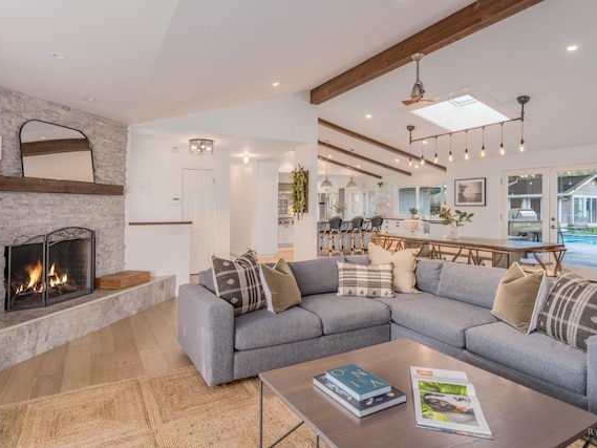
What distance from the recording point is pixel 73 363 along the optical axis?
2919 millimetres

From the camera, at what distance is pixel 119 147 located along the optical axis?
4.66 metres

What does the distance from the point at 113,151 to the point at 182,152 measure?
171cm

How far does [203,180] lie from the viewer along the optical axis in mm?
6542

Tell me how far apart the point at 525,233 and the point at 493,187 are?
115cm

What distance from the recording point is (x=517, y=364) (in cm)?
223

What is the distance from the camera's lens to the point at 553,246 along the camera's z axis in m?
5.06

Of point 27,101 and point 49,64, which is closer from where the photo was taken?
point 49,64

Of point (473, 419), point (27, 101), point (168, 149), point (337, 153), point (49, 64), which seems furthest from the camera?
point (337, 153)

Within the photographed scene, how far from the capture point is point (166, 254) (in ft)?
17.6

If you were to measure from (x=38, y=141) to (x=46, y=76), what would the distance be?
88 cm

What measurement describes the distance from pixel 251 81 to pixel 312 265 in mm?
2282

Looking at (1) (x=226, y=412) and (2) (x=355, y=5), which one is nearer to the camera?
(1) (x=226, y=412)

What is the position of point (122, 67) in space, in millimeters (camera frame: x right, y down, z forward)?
(-1427, -1264, 2870)

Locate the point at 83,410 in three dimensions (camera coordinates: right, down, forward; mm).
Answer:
(-1356, 1175, 2228)

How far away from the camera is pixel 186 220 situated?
6119mm

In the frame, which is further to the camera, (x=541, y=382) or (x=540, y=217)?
(x=540, y=217)

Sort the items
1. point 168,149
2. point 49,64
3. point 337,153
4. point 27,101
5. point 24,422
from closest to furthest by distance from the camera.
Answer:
point 24,422 < point 49,64 < point 27,101 < point 168,149 < point 337,153

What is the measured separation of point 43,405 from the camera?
7.46 feet

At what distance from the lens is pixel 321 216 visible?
12817mm

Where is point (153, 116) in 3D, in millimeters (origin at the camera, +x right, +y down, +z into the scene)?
(-1875, -1384, 4600)

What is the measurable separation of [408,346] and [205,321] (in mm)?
1355

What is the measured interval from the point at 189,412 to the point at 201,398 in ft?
0.58
